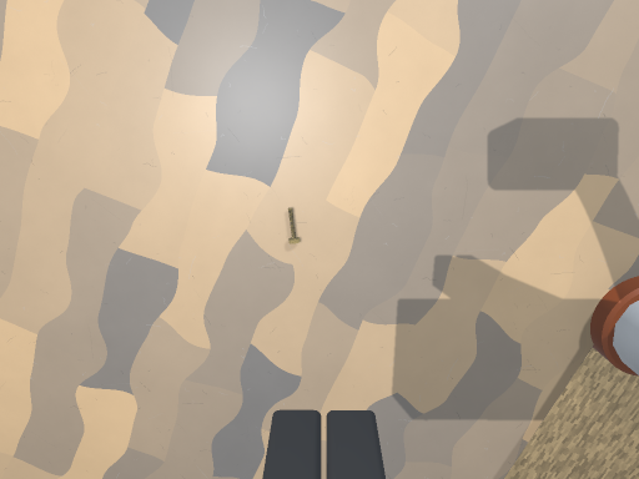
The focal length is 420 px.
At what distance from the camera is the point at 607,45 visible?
0.319 meters

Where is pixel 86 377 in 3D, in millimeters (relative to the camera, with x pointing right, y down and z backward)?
(-224, 133, -409)

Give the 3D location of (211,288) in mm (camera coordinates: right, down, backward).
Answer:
(-97, 44, -381)

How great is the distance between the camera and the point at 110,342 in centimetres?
39.8

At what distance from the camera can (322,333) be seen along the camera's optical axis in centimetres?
39.0

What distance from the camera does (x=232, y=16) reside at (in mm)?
320

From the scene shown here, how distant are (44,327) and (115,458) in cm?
15.5

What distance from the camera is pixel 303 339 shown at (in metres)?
0.393

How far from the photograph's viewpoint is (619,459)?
1.409 metres

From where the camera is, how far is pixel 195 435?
1.393ft

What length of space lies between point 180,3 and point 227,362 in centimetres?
30.5

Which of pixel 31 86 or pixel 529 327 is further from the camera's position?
pixel 529 327

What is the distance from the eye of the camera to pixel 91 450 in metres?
0.433

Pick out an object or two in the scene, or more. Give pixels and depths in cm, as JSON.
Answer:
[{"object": "bolt", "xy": [292, 228], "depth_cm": 35.7}]

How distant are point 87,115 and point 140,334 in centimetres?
19.7

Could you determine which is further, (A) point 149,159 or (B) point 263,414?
(B) point 263,414

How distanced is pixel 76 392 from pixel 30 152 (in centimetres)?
22.9

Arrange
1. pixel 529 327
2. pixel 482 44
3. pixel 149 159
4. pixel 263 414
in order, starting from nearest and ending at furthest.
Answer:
pixel 482 44 → pixel 149 159 → pixel 529 327 → pixel 263 414
